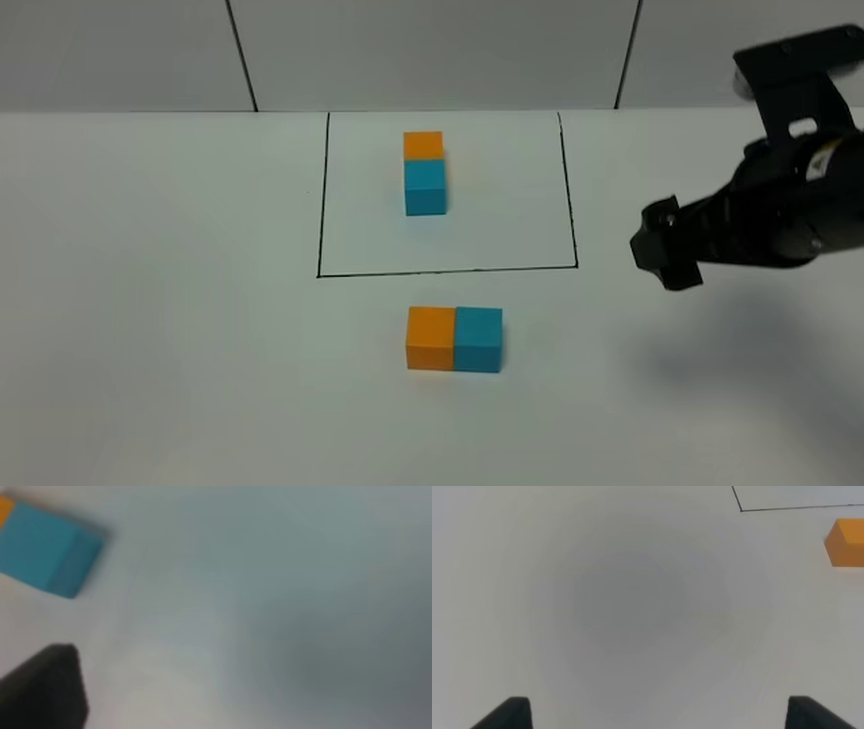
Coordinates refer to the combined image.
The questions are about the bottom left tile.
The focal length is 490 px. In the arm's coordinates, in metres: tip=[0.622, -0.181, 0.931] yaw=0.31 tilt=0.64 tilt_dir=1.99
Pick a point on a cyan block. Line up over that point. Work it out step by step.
Cyan block: at (45, 548)
Going straight down, the gripper lands at: (292, 662)
Offset right in the image ~ -0.128 m
Offset up in the image ~ 0.059 m
Image right, in the arm's axes = (cos(yaw), sin(yaw)) = (cos(0.31), sin(0.31)) = (0.952, 0.305)
Image up, in the arm's axes = (-sin(yaw), cos(yaw)) = (-0.305, 0.952)
Move = offset right * image right + offset up * image up = -0.128 * (0.952, 0.305) + 0.059 * (-0.305, 0.952) = (-0.140, 0.017) m
Goal = tip + move = (0.622, -0.181) + (-0.140, 0.017) = (0.482, -0.164) m
Distance to move = sqrt((-0.140)**2 + 0.017**2) = 0.141 m
Lined up already (within 0.02 m)? 0.141 >= 0.02, so no
